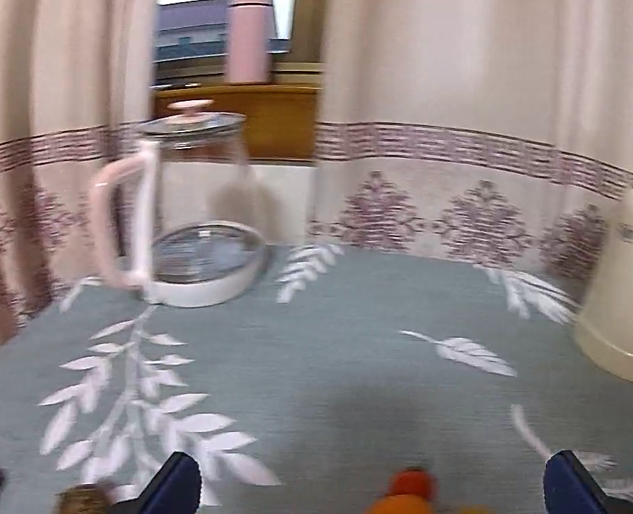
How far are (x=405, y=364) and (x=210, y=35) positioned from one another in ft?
2.253

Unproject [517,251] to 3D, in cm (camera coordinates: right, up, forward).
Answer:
(28.6, 1.6, 57.0)

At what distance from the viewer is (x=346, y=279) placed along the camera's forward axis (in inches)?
19.38

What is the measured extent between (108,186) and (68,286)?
15.70 inches

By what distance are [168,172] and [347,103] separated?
0.239 m

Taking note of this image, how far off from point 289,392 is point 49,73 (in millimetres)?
620

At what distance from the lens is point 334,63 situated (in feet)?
1.641

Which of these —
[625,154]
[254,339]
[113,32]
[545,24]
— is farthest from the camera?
[113,32]

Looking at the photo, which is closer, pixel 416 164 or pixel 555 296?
pixel 555 296

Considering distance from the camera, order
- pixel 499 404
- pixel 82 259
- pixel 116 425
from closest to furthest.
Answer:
pixel 116 425 < pixel 499 404 < pixel 82 259

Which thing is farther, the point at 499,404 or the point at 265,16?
the point at 265,16

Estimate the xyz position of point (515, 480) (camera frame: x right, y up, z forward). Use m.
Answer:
(0.132, -0.146, 0.234)

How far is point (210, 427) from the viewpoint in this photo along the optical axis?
0.919 feet

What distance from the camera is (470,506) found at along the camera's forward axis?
21.9 cm

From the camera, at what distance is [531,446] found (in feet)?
0.857

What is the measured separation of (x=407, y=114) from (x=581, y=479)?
539 mm

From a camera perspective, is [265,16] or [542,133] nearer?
[542,133]

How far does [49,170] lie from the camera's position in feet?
1.952

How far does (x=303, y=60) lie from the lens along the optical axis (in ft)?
2.317

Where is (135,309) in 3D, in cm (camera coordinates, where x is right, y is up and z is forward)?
(-19.4, -4.9, 42.7)

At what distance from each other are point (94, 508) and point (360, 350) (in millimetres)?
254

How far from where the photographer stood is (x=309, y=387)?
12.72 inches

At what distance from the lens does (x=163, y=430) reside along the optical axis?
0.274 meters
